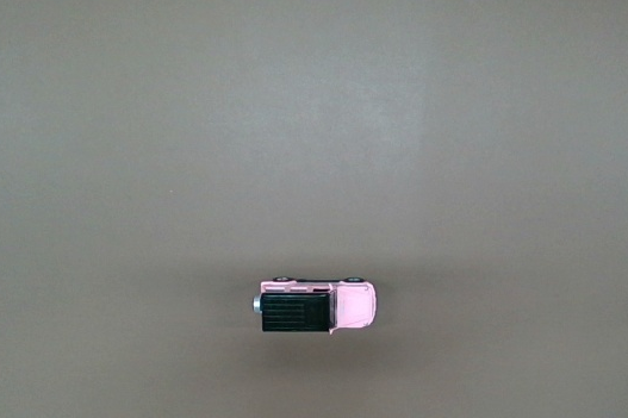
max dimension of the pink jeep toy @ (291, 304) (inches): 5
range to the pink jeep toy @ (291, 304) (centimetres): 47
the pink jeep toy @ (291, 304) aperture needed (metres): 0.05
